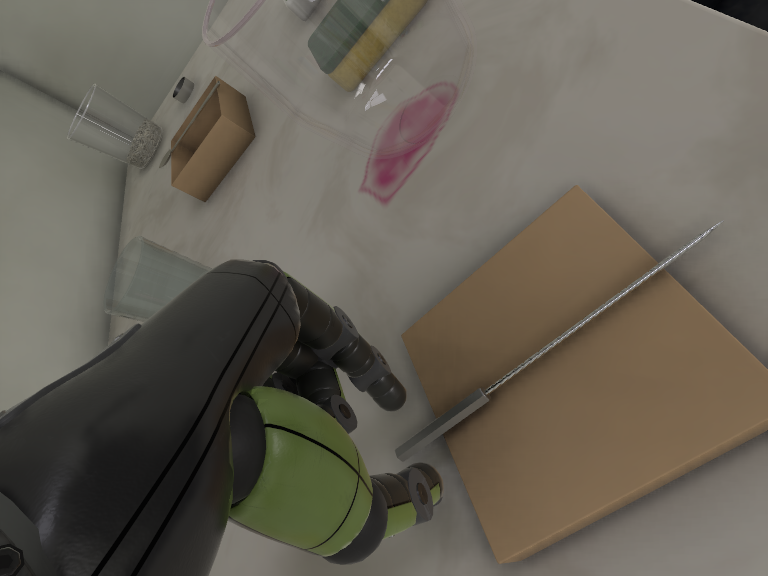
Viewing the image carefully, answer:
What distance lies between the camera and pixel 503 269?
20.4 centimetres

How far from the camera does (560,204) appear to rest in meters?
0.195

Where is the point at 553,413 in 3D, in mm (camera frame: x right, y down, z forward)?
(61, 46, 168)

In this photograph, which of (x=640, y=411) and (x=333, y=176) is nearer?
(x=640, y=411)

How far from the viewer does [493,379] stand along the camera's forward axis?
0.189 meters

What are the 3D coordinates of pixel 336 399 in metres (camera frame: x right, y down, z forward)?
(-0.017, 0.040, 0.168)

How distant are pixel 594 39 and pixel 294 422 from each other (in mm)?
238

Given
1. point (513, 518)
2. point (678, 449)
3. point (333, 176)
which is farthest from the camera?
point (333, 176)

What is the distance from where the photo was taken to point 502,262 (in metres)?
0.205

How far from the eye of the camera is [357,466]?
4.36 inches

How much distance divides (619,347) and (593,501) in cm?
5.1

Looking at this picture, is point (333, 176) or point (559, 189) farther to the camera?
point (333, 176)

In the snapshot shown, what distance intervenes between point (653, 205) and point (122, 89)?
0.993 meters

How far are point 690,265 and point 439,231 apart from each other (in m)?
0.124

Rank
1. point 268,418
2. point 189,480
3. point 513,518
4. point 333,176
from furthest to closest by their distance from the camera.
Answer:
1. point 333,176
2. point 513,518
3. point 268,418
4. point 189,480

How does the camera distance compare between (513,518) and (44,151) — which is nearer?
(513,518)

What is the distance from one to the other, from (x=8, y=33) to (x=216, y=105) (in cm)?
52.8

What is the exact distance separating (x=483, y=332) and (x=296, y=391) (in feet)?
0.270

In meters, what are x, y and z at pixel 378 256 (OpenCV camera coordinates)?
(-0.003, -0.020, 0.289)

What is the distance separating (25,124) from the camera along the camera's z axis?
2.505 feet

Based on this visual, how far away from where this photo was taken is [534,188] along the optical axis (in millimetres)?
227

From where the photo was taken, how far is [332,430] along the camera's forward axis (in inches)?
4.18

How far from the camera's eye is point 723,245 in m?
0.164
